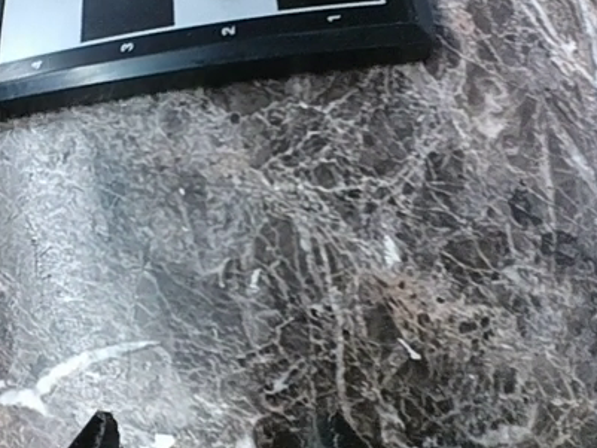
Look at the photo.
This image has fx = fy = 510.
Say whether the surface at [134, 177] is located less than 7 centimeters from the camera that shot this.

No

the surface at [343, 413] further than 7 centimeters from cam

Yes

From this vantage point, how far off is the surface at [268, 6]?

Close to 14.6 centimeters.

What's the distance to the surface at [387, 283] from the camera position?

Roughly 14.8 centimeters from the viewpoint.

